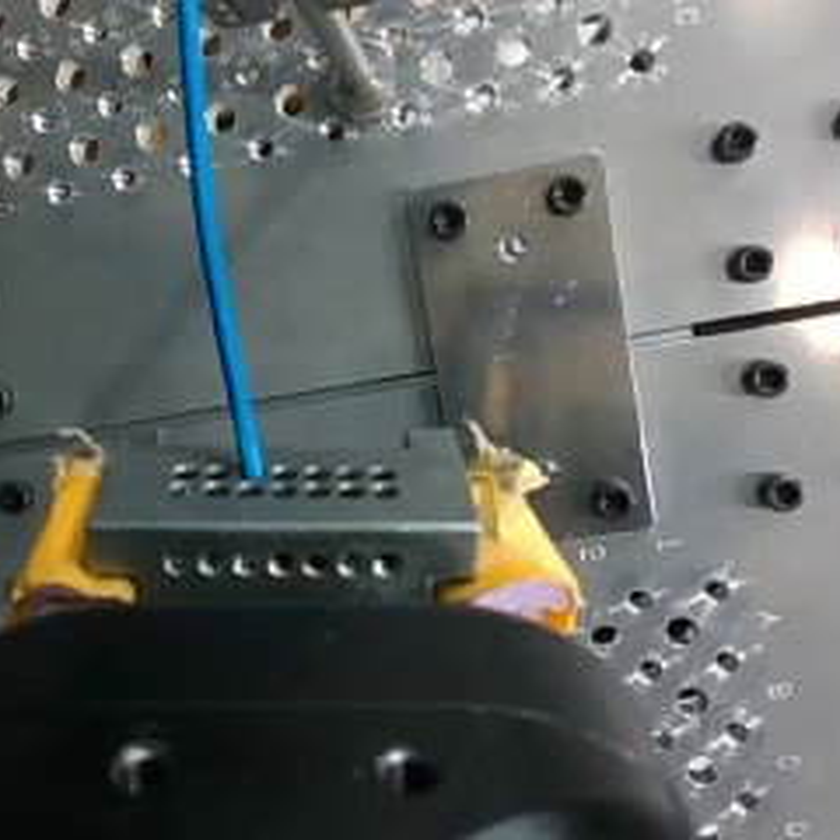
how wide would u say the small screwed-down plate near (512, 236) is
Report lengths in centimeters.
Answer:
It measures about 5.2 cm.
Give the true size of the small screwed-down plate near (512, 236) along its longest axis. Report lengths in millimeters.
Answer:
102 mm.
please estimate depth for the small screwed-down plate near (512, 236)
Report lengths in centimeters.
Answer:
Roughly 29.5 cm from the viewpoint.
